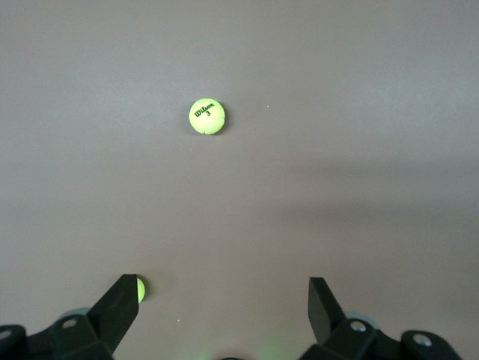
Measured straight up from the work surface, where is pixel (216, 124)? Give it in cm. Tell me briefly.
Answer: It's 5.2 cm up.
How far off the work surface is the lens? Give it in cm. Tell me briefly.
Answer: The camera is at 61.7 cm.
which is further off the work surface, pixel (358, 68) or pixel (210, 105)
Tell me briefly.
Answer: Pixel (210, 105) is higher.
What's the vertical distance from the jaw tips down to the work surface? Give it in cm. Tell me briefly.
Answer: The tips are 46.6 cm up.
